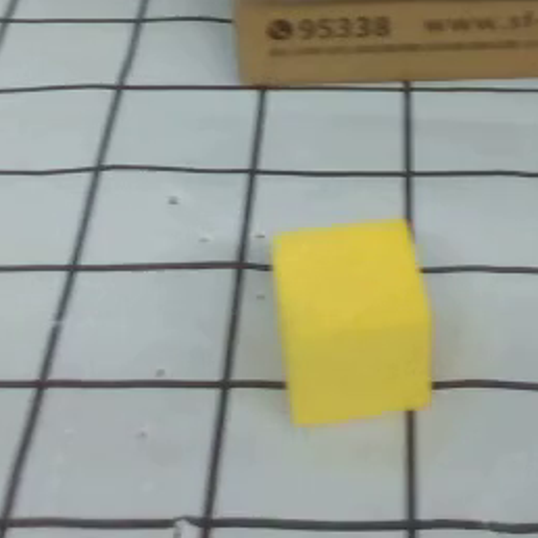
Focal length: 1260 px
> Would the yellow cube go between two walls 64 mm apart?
yes
